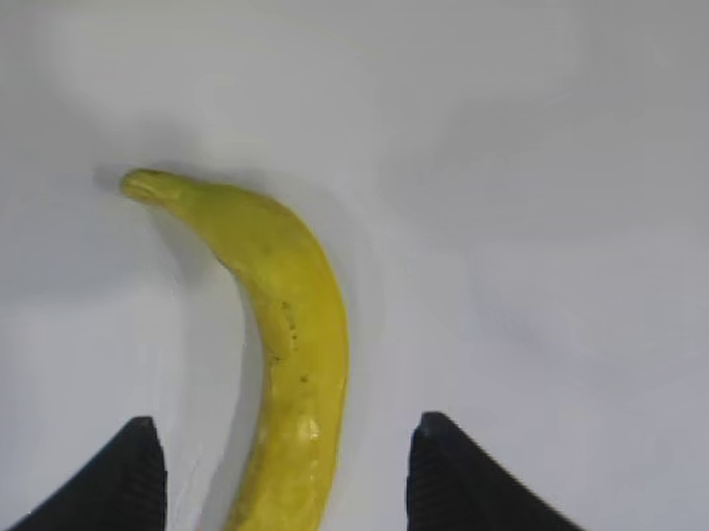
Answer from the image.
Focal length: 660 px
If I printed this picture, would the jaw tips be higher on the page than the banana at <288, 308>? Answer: No
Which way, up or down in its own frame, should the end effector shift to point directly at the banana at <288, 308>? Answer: Down
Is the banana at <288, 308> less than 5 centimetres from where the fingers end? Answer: No
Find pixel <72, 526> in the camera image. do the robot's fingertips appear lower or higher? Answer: Higher
